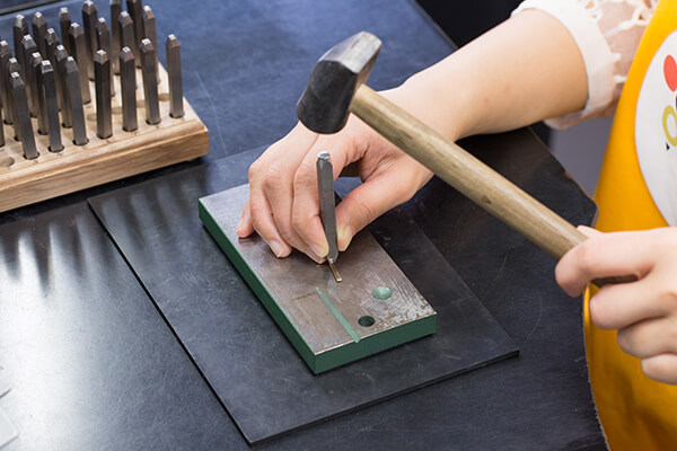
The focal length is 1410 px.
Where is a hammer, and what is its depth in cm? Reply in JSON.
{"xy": [425, 143], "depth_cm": 78.7}
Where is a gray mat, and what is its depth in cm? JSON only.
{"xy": [248, 325], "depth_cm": 88.6}
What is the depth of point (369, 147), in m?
0.947
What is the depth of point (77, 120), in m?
0.977
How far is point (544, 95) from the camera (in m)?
1.033
